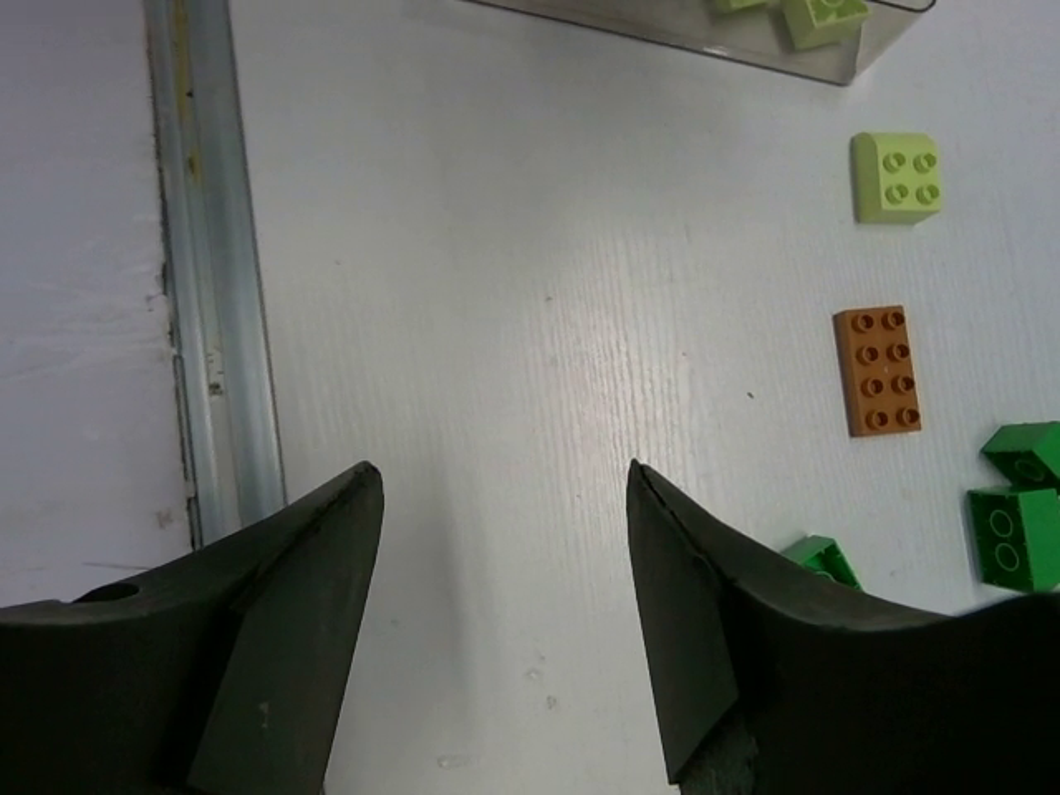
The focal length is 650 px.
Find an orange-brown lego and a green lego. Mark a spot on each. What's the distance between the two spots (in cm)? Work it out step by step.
Orange-brown lego: pixel (870, 335), depth ~ 31.9 cm
Green lego: pixel (896, 164), depth ~ 31.5 cm
Difference across the image ~ 8.4 cm
Depth difference = 31.9 - 31.5 = 0.4 cm
Total distance = sqrt(difference across the image**2 + depth difference**2) = sqrt(8.4**2 + 0.4**2) = 8.4 cm
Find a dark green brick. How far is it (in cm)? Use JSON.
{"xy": [1024, 451], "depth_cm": 30.4}
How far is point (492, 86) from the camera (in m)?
0.323
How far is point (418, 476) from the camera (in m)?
0.303
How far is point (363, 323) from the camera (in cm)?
30.7
